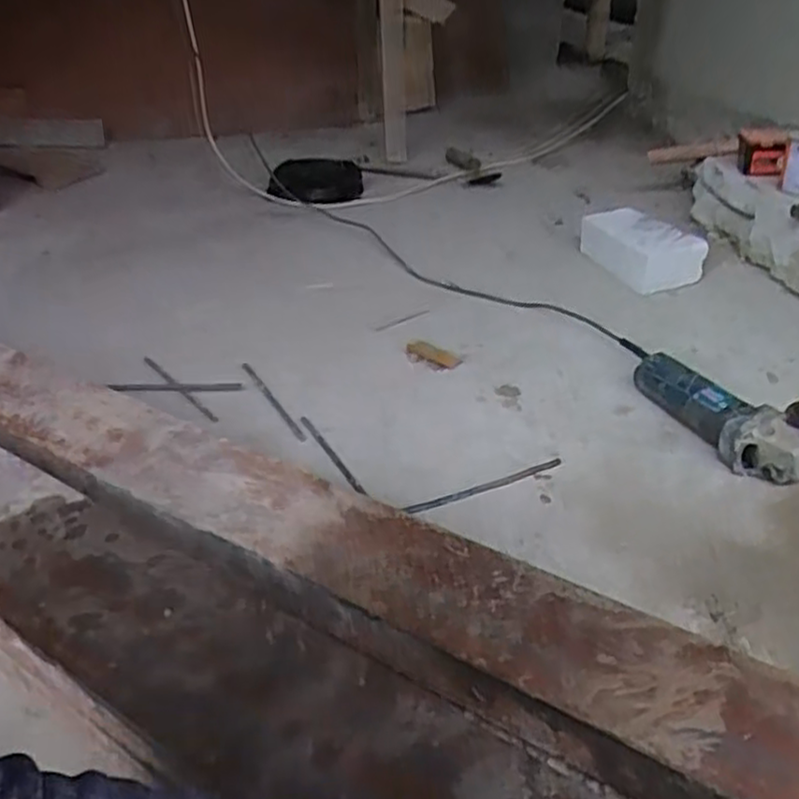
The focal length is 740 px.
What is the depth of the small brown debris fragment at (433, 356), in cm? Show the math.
Opposite edges: (406, 345), (459, 365)
Physical size ≈ 8.5 cm
Size in the image = √((459 - 406)² + (365 - 345)²) = 57 px
Distance = focal length · physical size / size in the image = 740 · 8.5 / 57 = 110.4 cm
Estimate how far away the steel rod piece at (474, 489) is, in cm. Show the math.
Opposite edges: (405, 512), (561, 462)
Physical size ≈ 19.4 cm
Size in the image = √((561 - 405)² + (512 - 462)²) = 164 px
Distance = focal length · physical size / size in the image = 740 · 19.4 / 164 = 87.5 cm
